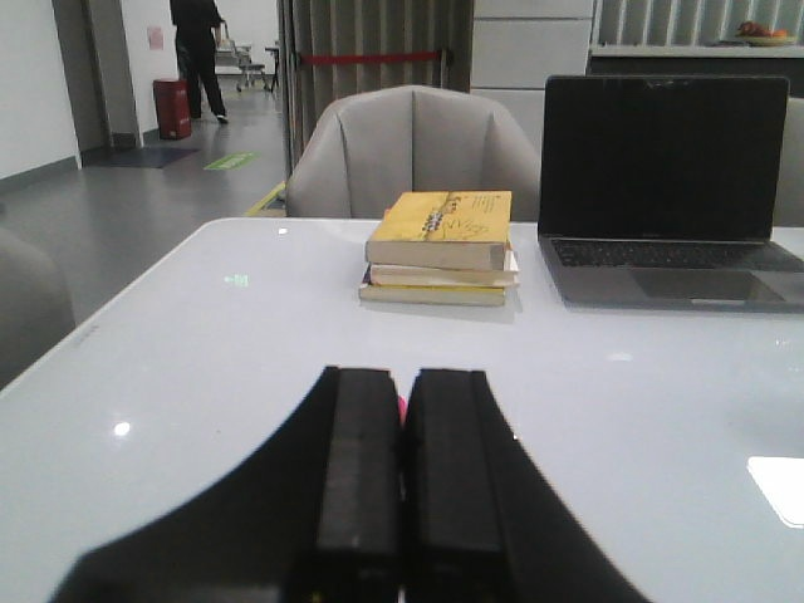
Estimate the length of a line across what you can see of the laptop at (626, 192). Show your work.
True size ≈ 29.6 cm
Edge pixels: (542, 191), (774, 194)
Size in the image = √((774 − 542)² + (194 − 191)²) = 232 px
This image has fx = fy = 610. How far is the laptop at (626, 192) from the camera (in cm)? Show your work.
Distance from the camera = focal length × true size / size in the image = 610 × 29.6 / 232 = 77.8 cm
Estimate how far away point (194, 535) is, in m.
0.068
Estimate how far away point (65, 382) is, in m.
0.502
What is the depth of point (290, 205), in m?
1.078
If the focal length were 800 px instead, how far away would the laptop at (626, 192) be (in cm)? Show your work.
Distance from the camera = focal length × true size / size in the image = 800 × 29.6 / 232 = 102.1 cm
